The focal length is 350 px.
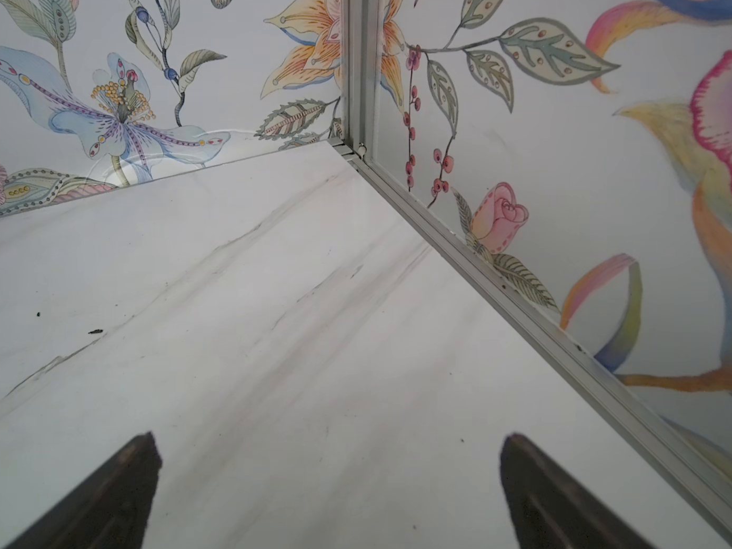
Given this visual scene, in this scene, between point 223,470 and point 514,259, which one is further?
point 514,259

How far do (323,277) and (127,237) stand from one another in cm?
19.4

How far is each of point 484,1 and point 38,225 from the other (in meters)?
0.449

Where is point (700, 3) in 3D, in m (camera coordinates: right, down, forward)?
(0.159, -0.123, 0.184)

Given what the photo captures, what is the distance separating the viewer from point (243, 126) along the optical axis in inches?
17.45

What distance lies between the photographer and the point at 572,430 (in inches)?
8.09

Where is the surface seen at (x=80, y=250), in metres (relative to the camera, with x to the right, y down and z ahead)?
(-0.259, -0.020, 0.289)

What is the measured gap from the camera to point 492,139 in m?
0.316

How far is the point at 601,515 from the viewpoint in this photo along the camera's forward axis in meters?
0.073

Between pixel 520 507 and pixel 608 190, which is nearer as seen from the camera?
pixel 520 507

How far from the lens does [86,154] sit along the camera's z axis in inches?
14.80

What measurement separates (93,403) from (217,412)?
7.6 cm

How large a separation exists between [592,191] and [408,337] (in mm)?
155

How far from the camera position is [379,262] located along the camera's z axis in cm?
29.1

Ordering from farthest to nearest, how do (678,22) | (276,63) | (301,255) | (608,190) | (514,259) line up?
(276,63)
(514,259)
(301,255)
(608,190)
(678,22)

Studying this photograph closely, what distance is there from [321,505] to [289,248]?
0.605 ft

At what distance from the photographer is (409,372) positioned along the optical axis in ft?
0.735

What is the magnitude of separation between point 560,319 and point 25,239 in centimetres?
48.5

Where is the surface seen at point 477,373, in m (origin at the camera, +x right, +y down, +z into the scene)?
(0.065, 0.055, 0.226)

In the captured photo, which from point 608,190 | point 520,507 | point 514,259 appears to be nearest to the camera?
point 520,507

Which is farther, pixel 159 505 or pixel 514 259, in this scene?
pixel 514 259

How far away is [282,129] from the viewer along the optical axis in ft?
1.539

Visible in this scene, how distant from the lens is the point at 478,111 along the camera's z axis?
32.1 centimetres
